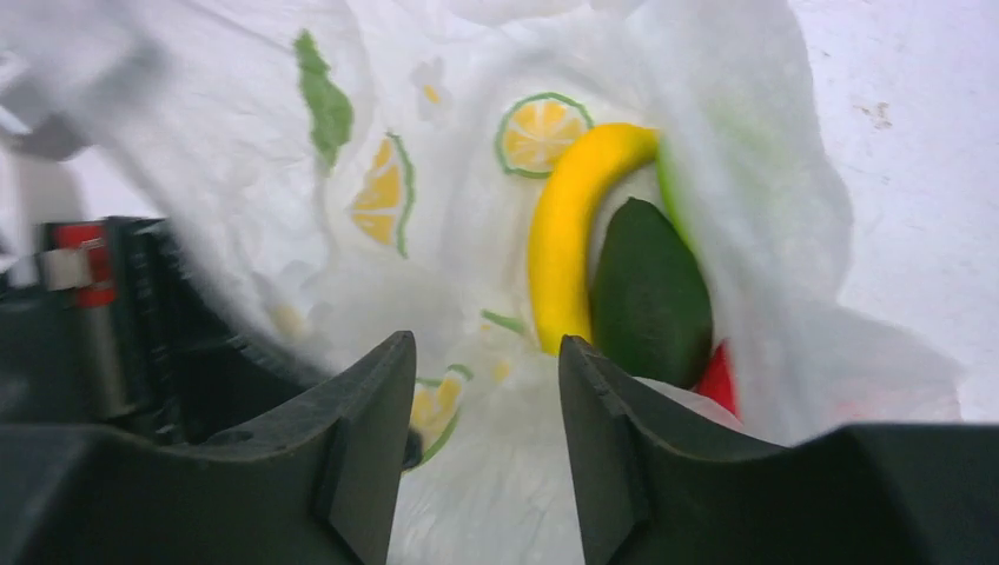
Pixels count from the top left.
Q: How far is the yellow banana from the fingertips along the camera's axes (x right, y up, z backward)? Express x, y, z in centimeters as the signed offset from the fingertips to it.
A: 4.1, 4.3, -12.7
